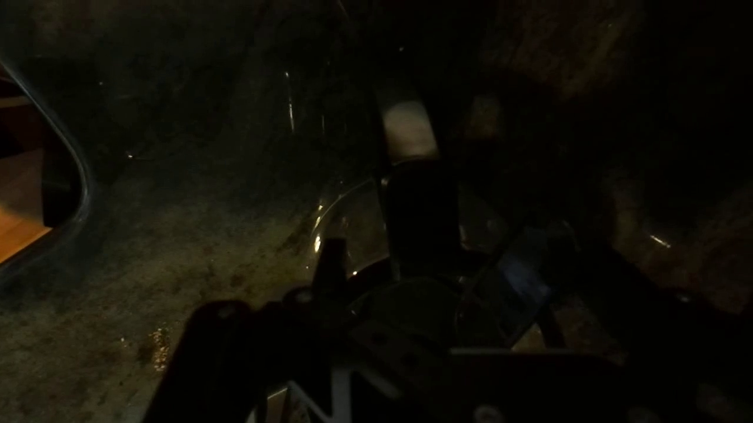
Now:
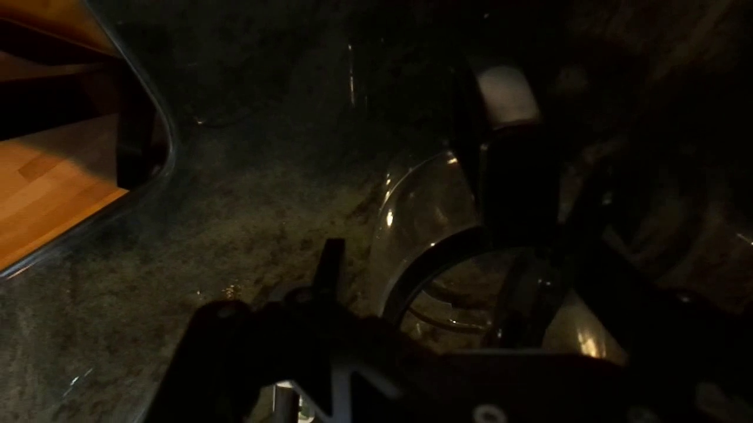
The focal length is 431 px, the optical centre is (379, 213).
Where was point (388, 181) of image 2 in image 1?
[318, 209]
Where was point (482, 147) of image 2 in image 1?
[383, 181]
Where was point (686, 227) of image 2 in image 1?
[602, 240]
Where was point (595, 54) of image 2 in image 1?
[505, 83]
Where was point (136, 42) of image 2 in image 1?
[40, 80]
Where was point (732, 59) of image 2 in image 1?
[626, 85]
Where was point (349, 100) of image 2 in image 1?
[272, 133]
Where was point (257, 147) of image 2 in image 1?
[180, 184]
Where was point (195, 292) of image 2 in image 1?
[119, 340]
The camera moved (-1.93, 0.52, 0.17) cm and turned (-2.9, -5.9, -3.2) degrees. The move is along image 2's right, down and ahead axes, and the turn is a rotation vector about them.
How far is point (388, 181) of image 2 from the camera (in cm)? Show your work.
Match in image 1: (318, 209)
Lens distortion: small
Corrected for the turn = (318, 209) rotated by (2.9, 5.9, 3.2) degrees = (364, 185)
Shift in x = 364 - 388 = -24 px
Pixels from centre = 364 - 379 = -15 px
Depth = (focal length * move right - pixels from centre * move ahead) / shift = (431 * (-1.93) - (-15) * 0.17) / (-24) = (-831.83 - (-2.55)) / (-24) = -829.28 / (-24) = 34.6 cm
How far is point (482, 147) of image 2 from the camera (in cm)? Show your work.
Match in image 1: (383, 181)
Lens distortion: small
Corrected for the turn = (383, 181) rotated by (2.9, 5.9, 3.2) degrees = (430, 160)
Shift in x = 430 - 482 = -52 px
Pixels from centre = 430 - 379 = 51 px
Depth = (focal length * move right - pixels from centre * move ahead) / shift = (431 * (-1.93) - 51 * 0.17) / (-52) = (-831.83 - 8.67) / (-52) = -840.5 / (-52) = 16.2 cm
